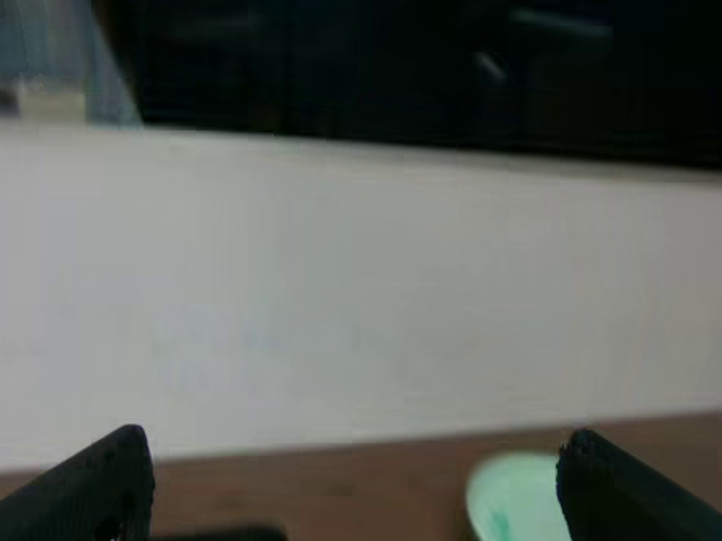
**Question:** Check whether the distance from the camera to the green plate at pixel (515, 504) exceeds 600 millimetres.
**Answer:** no

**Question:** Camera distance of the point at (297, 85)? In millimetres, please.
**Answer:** 726 millimetres

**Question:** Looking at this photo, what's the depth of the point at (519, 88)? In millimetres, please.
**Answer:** 837 millimetres

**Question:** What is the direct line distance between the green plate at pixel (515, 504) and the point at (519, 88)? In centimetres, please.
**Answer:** 62.0 centimetres

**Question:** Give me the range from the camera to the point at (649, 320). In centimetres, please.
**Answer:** 80.4 centimetres

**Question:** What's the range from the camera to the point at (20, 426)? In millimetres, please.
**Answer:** 543 millimetres

